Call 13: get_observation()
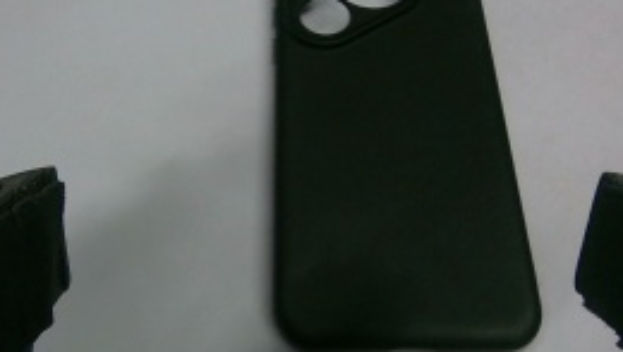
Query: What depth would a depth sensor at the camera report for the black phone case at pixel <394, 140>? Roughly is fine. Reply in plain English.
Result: From the lens, the black phone case at pixel <394, 140> is about 0.17 metres away.
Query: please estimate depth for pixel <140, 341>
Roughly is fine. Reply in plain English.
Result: The distance between the camera and pixel <140, 341> comes out to 0.15 metres.
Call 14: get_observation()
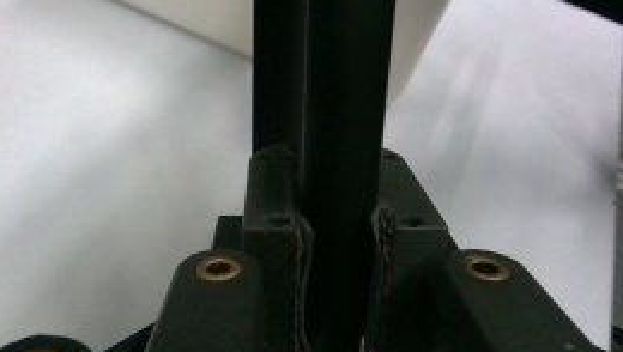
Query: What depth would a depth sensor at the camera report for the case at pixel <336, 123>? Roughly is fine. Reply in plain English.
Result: Seen from the camera, the case at pixel <336, 123> lies at a depth of 0.08 metres.
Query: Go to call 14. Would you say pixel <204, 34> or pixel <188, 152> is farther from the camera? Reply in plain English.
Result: Between pixel <188, 152> and pixel <204, 34>, the one that lies farther from the camera is pixel <204, 34>.
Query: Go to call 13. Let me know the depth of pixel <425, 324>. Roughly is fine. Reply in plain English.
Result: The distance between the camera and pixel <425, 324> comes out to 0.15 metres.
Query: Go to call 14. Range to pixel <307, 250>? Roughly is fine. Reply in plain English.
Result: Looking through the camera, pixel <307, 250> is about 0.08 metres away.
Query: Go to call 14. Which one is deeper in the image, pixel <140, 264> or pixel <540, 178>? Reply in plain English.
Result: Depth comparison of pixel <540, 178> and pixel <140, 264>: the farther is pixel <540, 178>.
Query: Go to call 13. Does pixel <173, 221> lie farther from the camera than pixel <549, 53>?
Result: no
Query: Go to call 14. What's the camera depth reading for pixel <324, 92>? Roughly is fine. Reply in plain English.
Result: Measured from the camera, pixel <324, 92> is 0.07 metres away.
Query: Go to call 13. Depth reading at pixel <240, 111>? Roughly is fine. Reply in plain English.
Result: Pixel <240, 111> has a depth from the camera of 0.19 metres.
